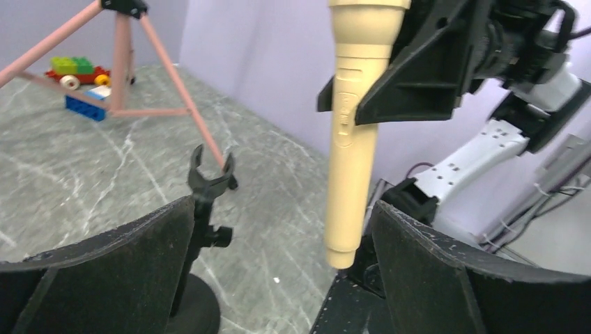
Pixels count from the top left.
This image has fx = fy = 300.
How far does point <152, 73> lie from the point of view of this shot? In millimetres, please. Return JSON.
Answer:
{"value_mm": 801}
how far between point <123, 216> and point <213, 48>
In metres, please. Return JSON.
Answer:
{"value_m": 0.615}
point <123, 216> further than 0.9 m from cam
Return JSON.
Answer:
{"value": false}
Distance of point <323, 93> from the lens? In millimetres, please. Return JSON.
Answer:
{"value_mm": 215}
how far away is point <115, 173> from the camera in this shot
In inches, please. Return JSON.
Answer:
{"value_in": 18.6}
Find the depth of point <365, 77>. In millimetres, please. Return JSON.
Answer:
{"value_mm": 189}
